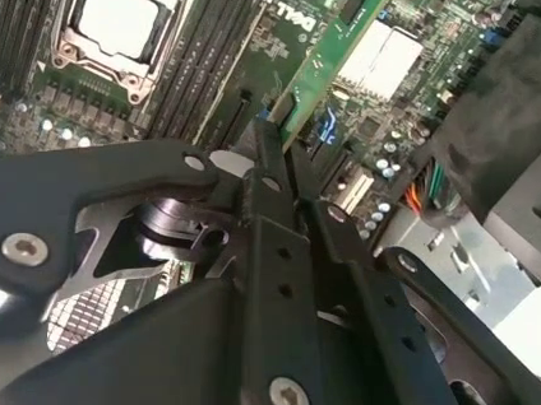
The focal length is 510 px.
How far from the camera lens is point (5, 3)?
304 millimetres

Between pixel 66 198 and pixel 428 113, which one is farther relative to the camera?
pixel 428 113

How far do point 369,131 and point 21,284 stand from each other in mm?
312

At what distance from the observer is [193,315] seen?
8.2 cm

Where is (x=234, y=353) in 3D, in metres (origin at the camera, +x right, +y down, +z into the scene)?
(-0.005, 0.022, 0.074)

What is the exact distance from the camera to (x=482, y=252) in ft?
0.934

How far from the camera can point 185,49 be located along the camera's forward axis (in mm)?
323

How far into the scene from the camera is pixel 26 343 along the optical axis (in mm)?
73

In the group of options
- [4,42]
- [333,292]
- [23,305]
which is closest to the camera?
[23,305]

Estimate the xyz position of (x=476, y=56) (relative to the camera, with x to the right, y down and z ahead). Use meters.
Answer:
(0.131, -0.093, 0.325)

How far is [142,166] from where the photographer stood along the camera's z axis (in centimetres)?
10.5

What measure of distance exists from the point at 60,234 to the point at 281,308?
3.7cm

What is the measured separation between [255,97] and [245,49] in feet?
0.111

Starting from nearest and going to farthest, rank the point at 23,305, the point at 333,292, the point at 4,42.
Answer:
the point at 23,305 → the point at 333,292 → the point at 4,42

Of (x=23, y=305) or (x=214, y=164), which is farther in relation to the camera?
(x=214, y=164)

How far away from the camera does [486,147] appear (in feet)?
0.904

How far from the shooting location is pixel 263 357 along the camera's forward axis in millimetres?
70

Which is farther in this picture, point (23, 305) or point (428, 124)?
point (428, 124)

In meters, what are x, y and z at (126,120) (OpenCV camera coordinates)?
(-0.102, -0.058, 0.351)

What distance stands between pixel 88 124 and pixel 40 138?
40 mm

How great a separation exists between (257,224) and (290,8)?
0.813ft

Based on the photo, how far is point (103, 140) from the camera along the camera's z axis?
0.356m
